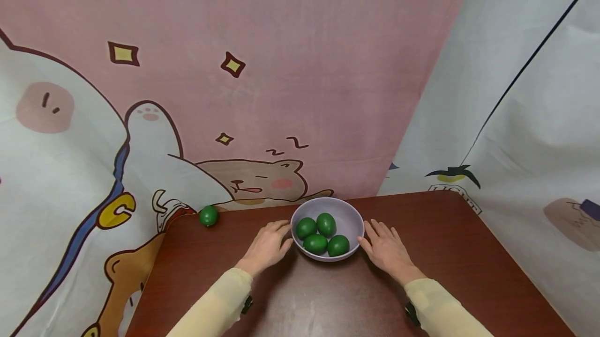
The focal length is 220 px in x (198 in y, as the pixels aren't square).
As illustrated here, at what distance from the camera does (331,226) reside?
2.179ft

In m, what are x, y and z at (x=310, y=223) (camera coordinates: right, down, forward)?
(0.050, 0.177, 0.657)

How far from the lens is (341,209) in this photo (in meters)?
0.659

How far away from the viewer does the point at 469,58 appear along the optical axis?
0.382 meters

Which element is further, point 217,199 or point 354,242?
point 217,199

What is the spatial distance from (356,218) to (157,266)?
60.2 centimetres

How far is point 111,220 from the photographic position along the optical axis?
0.525m

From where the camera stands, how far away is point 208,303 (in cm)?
37.8

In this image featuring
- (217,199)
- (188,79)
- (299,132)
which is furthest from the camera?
(217,199)

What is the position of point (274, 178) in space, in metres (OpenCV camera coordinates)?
(-0.055, 0.029, 0.642)

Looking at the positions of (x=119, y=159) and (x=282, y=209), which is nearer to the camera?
(x=119, y=159)

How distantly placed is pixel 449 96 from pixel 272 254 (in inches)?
20.53

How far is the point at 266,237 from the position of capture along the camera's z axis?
1.672 ft

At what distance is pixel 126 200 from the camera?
0.555 metres

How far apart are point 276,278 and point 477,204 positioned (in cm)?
65.7

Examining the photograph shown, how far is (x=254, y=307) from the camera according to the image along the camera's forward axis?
0.565m

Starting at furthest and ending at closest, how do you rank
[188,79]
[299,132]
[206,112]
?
[299,132]
[206,112]
[188,79]

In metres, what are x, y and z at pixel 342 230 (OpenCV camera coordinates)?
(0.146, 0.201, 0.656)

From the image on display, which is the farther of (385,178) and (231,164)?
(385,178)

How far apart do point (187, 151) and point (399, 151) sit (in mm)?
541

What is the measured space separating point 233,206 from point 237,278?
0.369 m

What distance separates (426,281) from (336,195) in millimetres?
367

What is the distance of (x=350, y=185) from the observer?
696 mm
